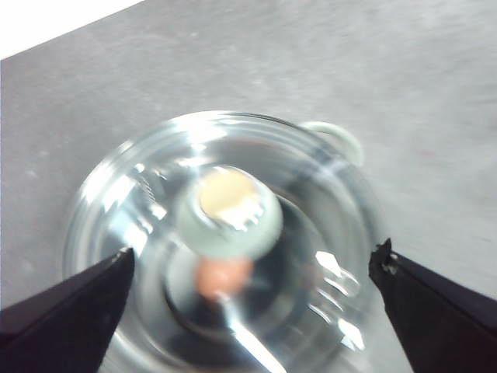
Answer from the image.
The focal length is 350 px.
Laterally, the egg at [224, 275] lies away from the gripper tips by 2.8 centimeters to the left.
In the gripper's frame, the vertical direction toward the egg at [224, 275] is down.
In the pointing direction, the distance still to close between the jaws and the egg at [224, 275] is 16.5 centimeters.
